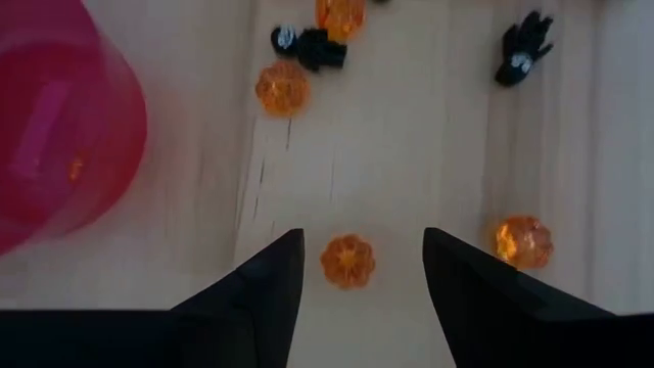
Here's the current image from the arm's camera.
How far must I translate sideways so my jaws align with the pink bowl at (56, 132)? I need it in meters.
Left by 0.137 meters

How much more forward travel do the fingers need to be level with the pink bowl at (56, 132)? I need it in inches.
2.2 inches

